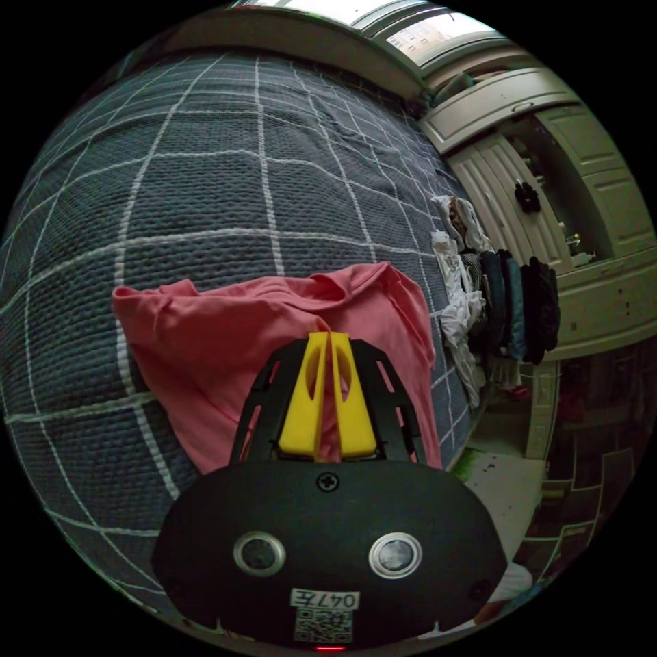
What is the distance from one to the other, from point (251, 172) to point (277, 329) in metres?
0.220

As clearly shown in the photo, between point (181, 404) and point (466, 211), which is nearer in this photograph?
point (181, 404)

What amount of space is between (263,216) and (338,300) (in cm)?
13.5

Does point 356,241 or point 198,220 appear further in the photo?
point 356,241

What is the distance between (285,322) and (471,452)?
5.960 feet

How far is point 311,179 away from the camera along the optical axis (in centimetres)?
24.6

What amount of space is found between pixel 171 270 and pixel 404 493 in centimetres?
22.0

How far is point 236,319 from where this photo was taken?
0.472ft

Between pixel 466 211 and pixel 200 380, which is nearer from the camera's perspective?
pixel 200 380

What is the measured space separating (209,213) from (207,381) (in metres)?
0.172

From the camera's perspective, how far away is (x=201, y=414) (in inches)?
5.24

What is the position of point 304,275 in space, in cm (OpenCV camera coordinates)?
(-3.3, -6.8, 22.1)

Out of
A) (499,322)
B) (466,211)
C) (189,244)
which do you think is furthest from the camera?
(466,211)

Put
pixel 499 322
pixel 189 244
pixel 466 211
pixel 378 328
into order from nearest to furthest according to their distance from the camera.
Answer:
pixel 189 244 < pixel 378 328 < pixel 499 322 < pixel 466 211

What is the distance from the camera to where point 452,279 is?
0.457 meters

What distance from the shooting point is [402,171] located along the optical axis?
45.6 cm

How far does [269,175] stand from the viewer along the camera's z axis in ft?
0.673

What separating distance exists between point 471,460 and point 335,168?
73.25 inches

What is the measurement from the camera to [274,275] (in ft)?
0.646

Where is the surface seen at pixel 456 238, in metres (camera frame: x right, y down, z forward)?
(0.434, -0.331, 0.546)

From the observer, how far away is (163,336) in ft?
0.365

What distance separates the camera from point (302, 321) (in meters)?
0.176

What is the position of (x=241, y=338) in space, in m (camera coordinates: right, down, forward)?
(-0.077, 0.005, 0.152)
